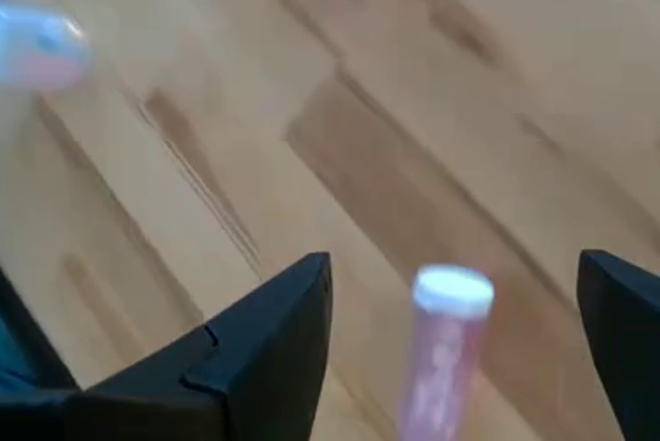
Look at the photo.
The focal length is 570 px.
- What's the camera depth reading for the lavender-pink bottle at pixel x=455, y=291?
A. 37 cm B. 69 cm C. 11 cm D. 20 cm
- D.
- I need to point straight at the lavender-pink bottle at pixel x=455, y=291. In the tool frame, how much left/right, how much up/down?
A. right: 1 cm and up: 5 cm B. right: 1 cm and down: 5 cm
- B.
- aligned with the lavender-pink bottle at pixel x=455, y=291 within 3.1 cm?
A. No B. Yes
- A.
